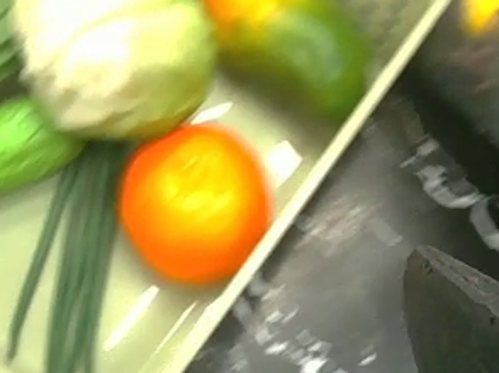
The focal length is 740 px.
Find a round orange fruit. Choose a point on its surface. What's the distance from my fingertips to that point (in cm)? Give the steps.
Where the fingertips would meet: pixel (185, 262), depth ≈ 14.9 cm
Round orange fruit: pixel (192, 185), depth ≈ 35.6 cm
Forward = object depth - fingertip depth = 35.6 - 14.9 = 20.7 cm
Right of the fingertips ≈ 0.0 cm
Down from the fingertips ≈ -1.3 cm
Straight-line distance = √(forward² + right² + down²) = √(20.7² + 0.0² + (-1.3)²) = 20.7 cm
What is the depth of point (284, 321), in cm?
39.1
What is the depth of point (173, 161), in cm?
36.1
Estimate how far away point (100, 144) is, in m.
0.400
